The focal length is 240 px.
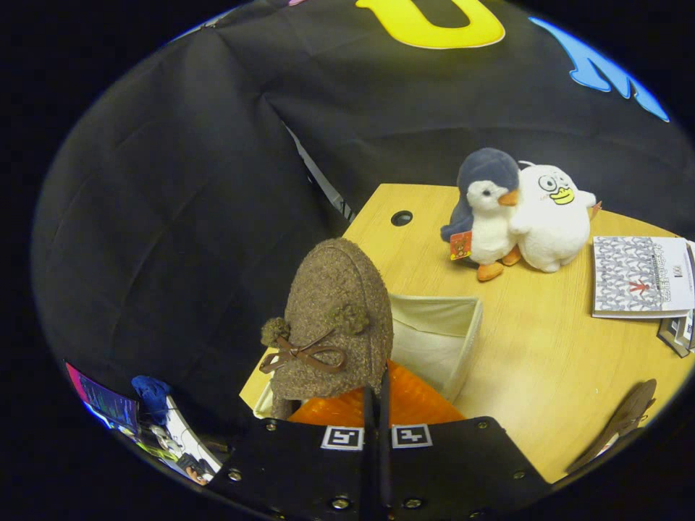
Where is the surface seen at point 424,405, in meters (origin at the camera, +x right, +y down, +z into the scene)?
(0.032, 0.073, 0.082)

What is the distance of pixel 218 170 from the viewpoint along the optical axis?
0.644 meters

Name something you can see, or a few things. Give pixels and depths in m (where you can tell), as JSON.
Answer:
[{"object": "open storage box", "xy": [446, 325]}, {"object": "wooden table", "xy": [544, 347], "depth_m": 0.243}, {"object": "brown fuzzy shoe", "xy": [339, 319], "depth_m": 0.123}]

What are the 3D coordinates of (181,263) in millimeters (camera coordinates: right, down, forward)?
(-543, 5, 636)

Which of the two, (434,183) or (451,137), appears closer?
(451,137)

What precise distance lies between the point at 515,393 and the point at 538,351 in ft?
0.271

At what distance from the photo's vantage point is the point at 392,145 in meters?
0.606

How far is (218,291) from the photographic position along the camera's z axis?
2.448 feet

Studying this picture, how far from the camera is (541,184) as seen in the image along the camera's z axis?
0.239 m

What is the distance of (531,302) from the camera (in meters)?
0.296

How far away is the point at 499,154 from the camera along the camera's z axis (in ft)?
0.778

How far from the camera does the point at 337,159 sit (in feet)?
2.538

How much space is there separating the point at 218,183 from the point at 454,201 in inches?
27.81

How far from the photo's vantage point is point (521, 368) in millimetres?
245

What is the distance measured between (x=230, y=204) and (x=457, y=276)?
0.715m

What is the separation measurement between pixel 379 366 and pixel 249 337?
0.899m

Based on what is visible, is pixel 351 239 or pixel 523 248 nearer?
pixel 523 248

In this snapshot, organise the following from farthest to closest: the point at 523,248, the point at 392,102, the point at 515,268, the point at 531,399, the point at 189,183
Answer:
the point at 189,183 → the point at 392,102 → the point at 515,268 → the point at 523,248 → the point at 531,399
